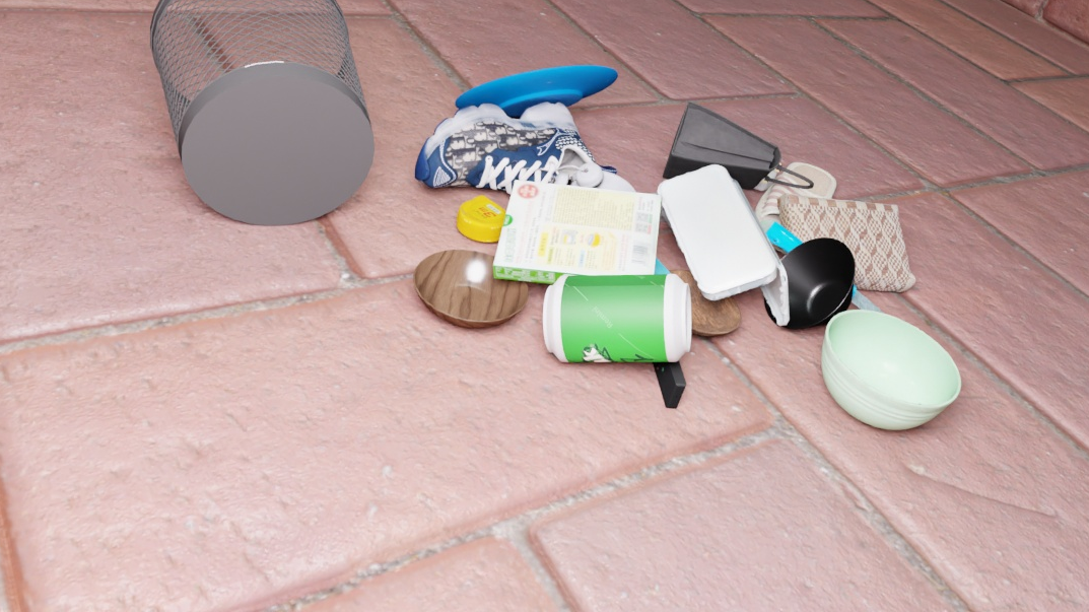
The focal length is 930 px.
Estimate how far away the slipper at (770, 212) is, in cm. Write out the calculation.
Opposite edges: (827, 171), (773, 244)
True size across the view ≈ 13.1 cm
Size in the image = √((827 - 773)² + (244 - 171)²) = 91 px
Depth = focal length · true size / size in the image = 930 · 13.1 / 91 = 133.9 cm
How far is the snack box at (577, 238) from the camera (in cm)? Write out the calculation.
Opposite edges: (501, 229), (657, 244)
True size across the view ≈ 17.0 cm
Size in the image = √((657 - 501)² + (244 - 229)²) = 157 px
Depth = focal length · true size / size in the image = 930 · 17.0 / 157 = 100.7 cm
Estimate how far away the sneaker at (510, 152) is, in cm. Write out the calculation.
Opposite edges: (415, 175), (616, 171)
True size across the view ≈ 25.3 cm
Size in the image = √((616 - 415)² + (175 - 171)²) = 201 px
Depth = focal length · true size / size in the image = 930 · 25.3 / 201 = 117.1 cm
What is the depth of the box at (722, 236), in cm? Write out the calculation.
Opposite edges: (702, 167), (781, 325)
True size across the view ≈ 21.2 cm
Size in the image = √((781 - 702)² + (325 - 167)²) = 177 px
Depth = focal length · true size / size in the image = 930 · 21.2 / 177 = 111.4 cm
